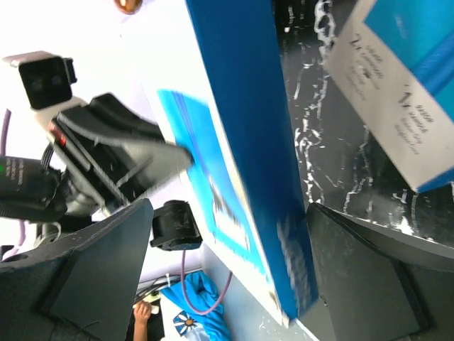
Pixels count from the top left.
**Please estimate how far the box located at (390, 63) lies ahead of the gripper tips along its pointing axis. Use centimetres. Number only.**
7

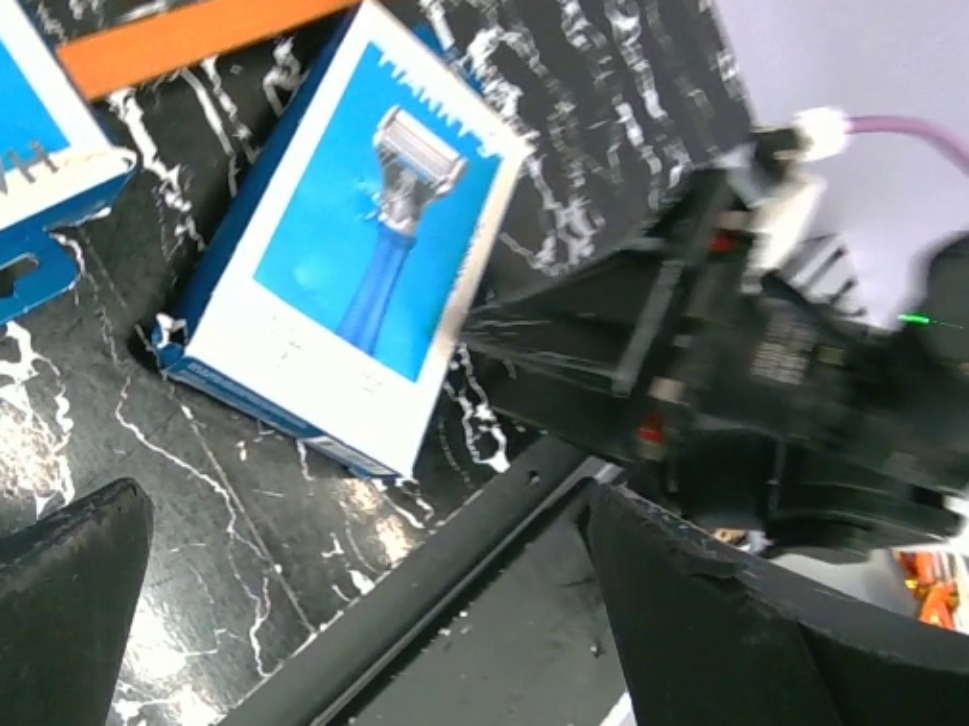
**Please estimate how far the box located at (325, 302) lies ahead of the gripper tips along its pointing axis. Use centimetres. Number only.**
15

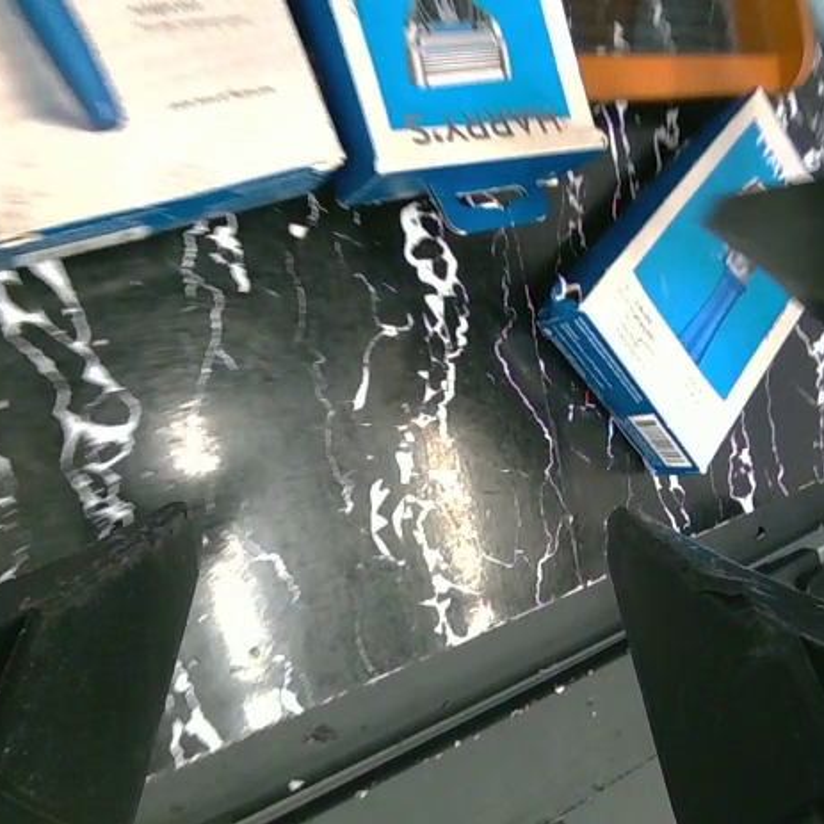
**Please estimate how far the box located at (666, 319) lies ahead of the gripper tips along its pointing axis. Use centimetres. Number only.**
18

